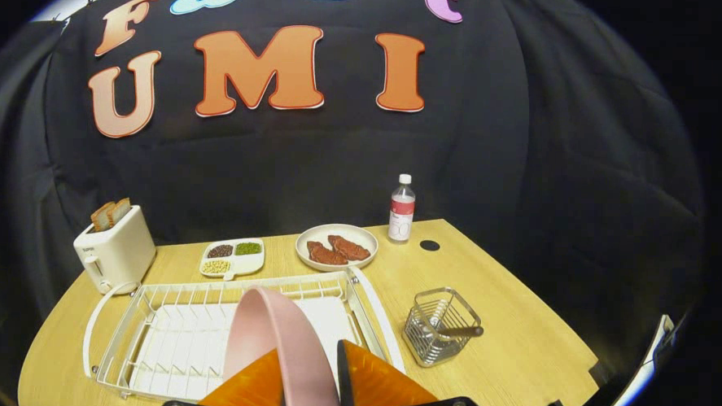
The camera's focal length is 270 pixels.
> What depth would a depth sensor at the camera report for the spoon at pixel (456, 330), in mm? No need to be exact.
294 mm
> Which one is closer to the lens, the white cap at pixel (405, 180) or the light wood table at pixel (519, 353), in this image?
the light wood table
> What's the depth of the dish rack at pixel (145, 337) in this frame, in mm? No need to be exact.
278 mm
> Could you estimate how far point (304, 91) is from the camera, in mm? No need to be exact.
631 mm
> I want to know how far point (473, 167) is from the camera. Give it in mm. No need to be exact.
846 mm
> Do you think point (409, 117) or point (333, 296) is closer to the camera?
point (333, 296)
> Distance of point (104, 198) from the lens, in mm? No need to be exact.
566 mm
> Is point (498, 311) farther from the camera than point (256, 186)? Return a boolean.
false
